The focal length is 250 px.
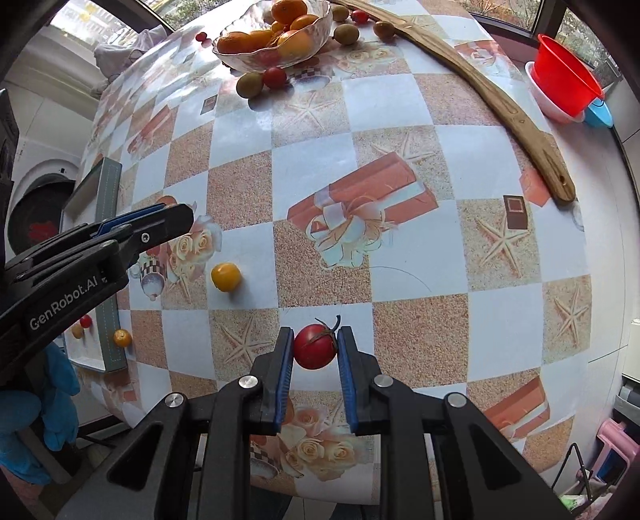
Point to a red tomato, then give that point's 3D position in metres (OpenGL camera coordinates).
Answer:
(314,346), at (0.000, -0.034, -0.111)

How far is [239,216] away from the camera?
18.9cm

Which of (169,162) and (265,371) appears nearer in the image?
(265,371)

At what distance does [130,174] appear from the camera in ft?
0.81

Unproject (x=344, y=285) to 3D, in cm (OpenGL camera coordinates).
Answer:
(2.1, -0.8, -16.4)

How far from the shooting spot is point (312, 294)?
0.17m

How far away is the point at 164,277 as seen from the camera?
0.694ft

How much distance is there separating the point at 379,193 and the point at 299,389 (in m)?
0.15

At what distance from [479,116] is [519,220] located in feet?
0.30

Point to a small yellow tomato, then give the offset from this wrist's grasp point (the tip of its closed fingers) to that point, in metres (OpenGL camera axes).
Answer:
[225,276], offset (-0.065, 0.034, -0.041)

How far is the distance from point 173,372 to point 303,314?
156 mm

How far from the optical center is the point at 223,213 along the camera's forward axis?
19.4 cm

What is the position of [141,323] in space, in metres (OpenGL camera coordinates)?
(-0.192, -0.056, -0.222)

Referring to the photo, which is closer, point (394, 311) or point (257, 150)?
point (394, 311)

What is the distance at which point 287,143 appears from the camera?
181 mm

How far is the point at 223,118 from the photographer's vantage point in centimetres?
20.3

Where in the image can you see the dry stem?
(337,322)

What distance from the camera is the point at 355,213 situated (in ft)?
0.54

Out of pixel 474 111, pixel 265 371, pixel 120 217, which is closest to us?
pixel 265 371

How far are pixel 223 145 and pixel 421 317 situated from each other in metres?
0.22
